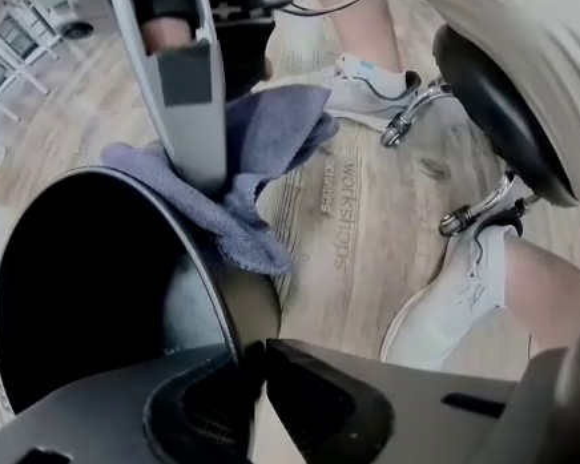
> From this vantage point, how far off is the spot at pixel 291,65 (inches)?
Roughly 17.0 in from the viewpoint.
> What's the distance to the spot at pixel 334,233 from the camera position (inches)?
Maybe 13.0 in.
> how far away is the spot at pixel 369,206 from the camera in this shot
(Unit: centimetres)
Around 34.1 cm.
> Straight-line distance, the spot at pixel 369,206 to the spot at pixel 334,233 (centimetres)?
roughly 7.9 cm
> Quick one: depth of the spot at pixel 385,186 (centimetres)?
The camera is 35.0 cm from the spot at pixel 385,186.
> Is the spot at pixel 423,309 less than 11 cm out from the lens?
no
